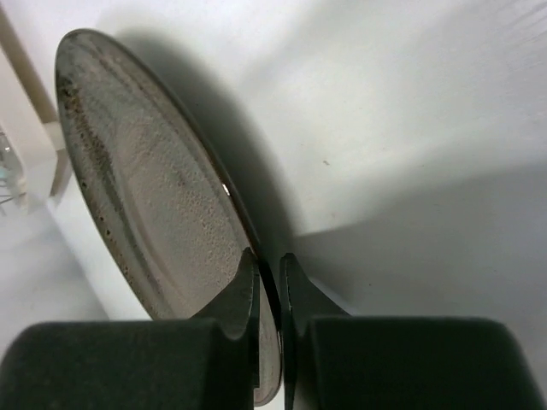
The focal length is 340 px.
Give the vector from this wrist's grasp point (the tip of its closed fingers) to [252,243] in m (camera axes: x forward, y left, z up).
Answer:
(-0.023, 0.007, 0.009)

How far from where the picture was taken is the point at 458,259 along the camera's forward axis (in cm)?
9.1

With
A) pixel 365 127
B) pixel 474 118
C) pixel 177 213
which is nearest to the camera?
pixel 474 118

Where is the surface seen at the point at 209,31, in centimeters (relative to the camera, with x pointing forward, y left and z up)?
(12.6, 2.6, 6.7)

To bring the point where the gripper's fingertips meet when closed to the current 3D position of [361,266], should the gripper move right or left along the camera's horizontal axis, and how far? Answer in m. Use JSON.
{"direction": "right", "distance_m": 0.031}

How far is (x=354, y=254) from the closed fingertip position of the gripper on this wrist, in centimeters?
4.2

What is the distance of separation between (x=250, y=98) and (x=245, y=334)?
88 mm

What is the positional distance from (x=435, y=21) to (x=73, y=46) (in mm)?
169

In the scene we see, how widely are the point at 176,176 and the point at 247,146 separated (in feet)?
0.164

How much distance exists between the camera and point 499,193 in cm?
7.7

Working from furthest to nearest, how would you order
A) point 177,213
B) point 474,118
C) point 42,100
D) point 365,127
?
point 42,100 → point 177,213 → point 365,127 → point 474,118

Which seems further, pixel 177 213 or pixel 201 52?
pixel 177 213

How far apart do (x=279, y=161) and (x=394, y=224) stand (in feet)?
0.162

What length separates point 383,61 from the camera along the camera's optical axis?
0.084m

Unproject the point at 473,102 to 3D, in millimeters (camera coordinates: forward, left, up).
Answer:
(73, -42, 23)

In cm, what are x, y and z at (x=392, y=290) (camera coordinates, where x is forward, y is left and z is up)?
(11.3, -3.8, -2.7)

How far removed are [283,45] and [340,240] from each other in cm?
6.7

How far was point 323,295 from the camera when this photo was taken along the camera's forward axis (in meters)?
0.094

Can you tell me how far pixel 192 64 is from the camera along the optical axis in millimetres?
142

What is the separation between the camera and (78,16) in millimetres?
210

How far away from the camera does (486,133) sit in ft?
0.242

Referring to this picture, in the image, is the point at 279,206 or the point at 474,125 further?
the point at 279,206

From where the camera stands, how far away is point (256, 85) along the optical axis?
0.393ft

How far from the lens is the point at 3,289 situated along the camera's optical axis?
0.726 m

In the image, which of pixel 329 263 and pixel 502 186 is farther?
pixel 329 263

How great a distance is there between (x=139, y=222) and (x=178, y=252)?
1.91 inches

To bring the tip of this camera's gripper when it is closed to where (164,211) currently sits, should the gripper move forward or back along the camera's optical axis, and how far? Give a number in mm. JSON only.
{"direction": "forward", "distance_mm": 49}
